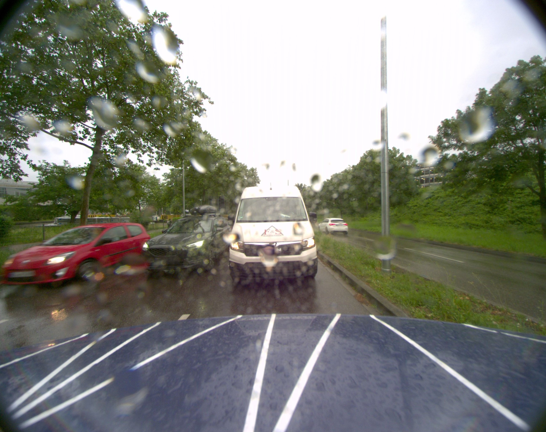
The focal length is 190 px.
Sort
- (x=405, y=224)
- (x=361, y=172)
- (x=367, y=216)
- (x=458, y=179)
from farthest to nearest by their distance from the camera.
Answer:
(x=367, y=216) > (x=361, y=172) > (x=405, y=224) > (x=458, y=179)

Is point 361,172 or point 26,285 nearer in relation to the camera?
point 26,285

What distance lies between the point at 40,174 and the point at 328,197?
42540 millimetres

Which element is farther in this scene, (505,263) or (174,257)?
(505,263)

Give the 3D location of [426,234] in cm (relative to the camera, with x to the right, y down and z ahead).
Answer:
(1139, 122, 1433)

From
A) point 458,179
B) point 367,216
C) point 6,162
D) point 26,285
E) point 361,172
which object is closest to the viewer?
point 26,285

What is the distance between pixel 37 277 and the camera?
440 centimetres

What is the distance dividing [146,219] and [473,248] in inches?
1237

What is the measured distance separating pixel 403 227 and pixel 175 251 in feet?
69.4

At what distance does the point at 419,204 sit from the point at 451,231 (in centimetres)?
1481

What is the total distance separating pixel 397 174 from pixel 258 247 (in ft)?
76.0

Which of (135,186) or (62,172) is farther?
(62,172)

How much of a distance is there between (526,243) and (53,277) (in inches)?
727

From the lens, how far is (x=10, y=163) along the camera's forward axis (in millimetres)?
8721

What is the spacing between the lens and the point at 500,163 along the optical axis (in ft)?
29.1

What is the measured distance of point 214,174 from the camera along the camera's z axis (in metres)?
23.7

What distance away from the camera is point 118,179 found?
1365cm

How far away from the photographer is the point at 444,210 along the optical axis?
22647 mm

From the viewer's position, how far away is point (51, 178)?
22344 millimetres

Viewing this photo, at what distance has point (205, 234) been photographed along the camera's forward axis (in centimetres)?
701

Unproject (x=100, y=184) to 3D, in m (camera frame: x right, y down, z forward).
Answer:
(-11.86, -2.31, 13.08)

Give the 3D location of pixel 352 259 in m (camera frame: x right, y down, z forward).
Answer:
(2.37, 1.24, 5.76)

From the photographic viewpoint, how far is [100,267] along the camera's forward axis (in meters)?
5.43
